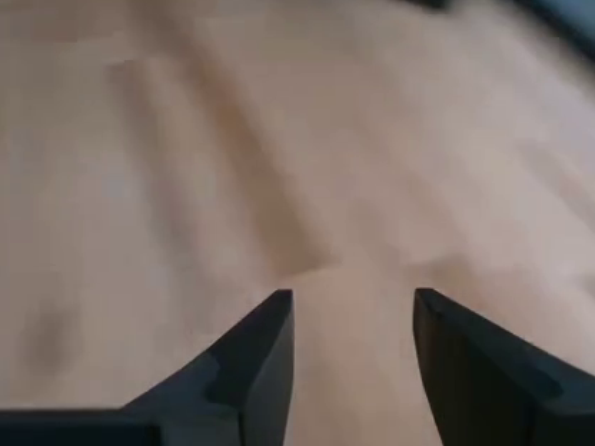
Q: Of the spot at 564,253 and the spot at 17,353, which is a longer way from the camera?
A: spot at 564,253
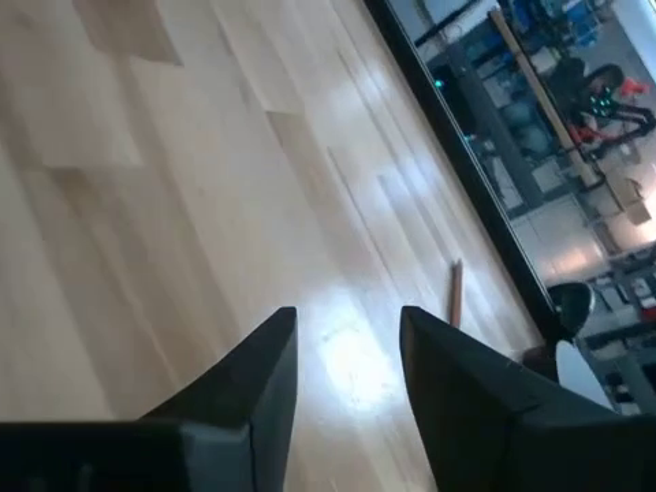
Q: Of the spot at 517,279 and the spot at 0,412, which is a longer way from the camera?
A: spot at 517,279
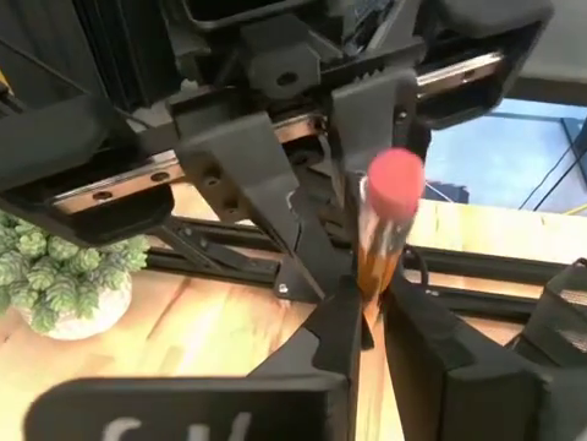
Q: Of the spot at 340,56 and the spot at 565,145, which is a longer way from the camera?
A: spot at 565,145
